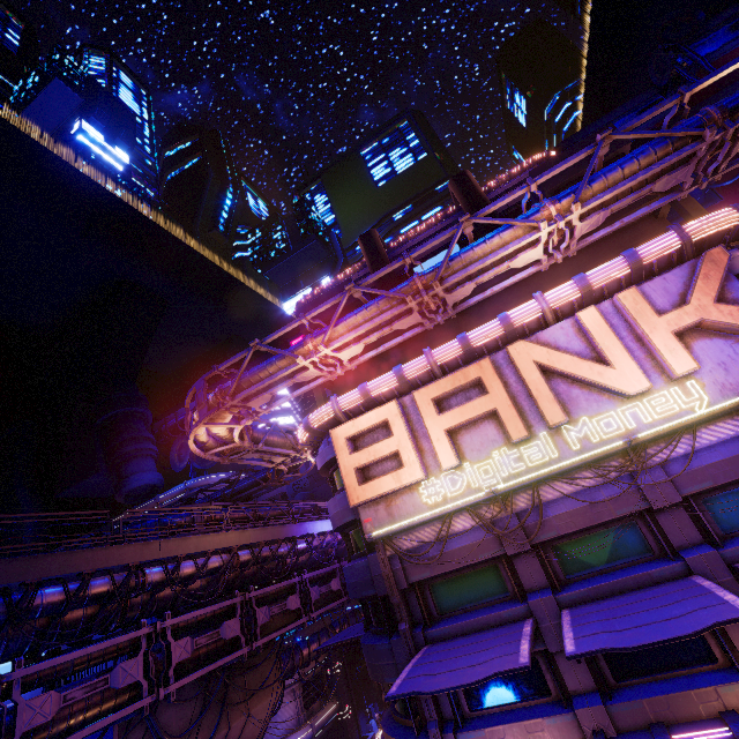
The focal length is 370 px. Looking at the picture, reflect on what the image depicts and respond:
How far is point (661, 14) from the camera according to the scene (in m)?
54.5

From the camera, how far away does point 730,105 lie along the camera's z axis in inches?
433

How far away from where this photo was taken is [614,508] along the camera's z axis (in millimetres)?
12641

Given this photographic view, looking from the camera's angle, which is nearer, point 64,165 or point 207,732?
point 207,732

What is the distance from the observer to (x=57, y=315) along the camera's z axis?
64.0 m

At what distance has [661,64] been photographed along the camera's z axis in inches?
1800

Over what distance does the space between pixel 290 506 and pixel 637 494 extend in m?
32.1

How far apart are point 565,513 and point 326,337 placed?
10.9 m

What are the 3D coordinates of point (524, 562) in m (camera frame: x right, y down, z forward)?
(5.73, 7.14, 13.63)

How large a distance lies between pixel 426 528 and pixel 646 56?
275 ft

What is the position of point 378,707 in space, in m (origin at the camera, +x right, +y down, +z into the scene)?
(0.97, 37.88, 41.44)

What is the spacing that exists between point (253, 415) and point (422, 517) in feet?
30.9

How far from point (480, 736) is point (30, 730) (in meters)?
14.0

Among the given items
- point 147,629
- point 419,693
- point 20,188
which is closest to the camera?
point 419,693

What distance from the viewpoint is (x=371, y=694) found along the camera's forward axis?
143 feet

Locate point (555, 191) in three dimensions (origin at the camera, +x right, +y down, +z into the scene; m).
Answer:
(9.53, -9.11, 18.88)

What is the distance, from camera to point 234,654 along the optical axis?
17.1 meters

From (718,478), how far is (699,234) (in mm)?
8556

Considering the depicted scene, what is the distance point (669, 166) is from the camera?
12414mm

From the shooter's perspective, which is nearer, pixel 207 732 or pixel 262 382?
pixel 262 382

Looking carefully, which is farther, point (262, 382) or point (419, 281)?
point (262, 382)

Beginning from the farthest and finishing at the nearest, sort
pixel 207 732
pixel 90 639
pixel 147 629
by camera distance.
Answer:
pixel 207 732, pixel 147 629, pixel 90 639

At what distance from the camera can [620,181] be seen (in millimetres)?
12078
